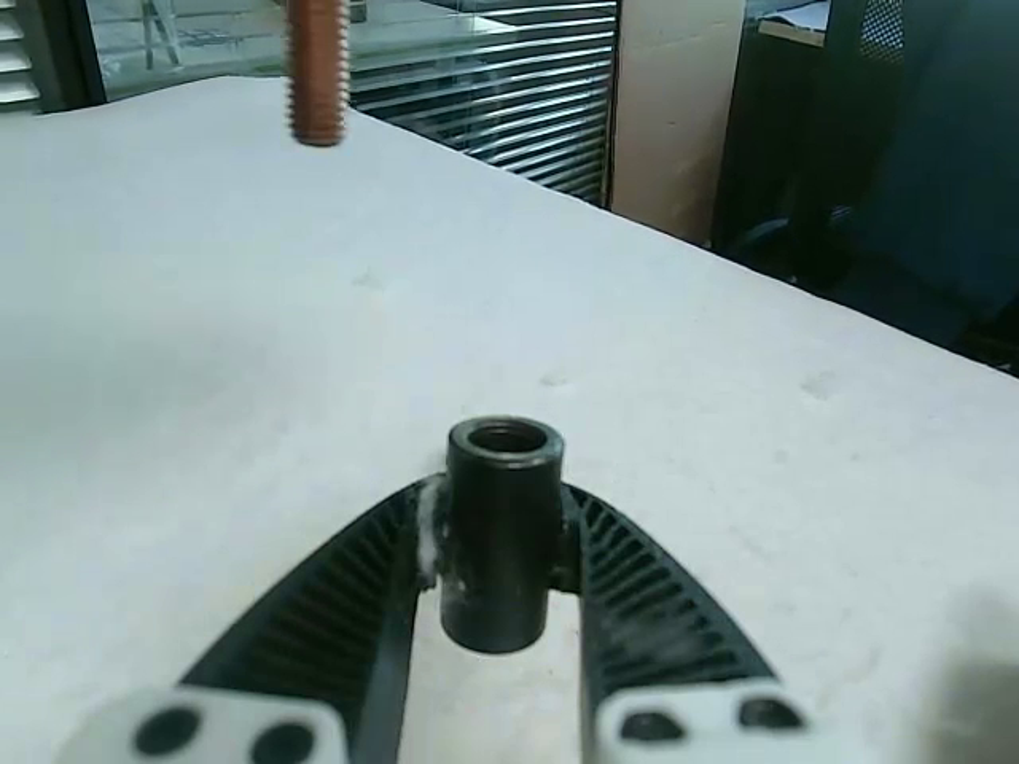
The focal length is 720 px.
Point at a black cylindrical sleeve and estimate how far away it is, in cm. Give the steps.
Location: (505, 530)
Endpoints: (497, 652), (508, 417)
Span in pixels = √((508 − 497)² + (652 − 417)²) = 235 px
Actual span ≈ 4.2 cm
Distance from the camera = focal length × actual span ÷ span in pixels = 720 × 4.2 ÷ 235 = 12.9 cm
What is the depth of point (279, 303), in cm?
38.1
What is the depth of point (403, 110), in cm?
88.9
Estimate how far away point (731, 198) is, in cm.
173.1
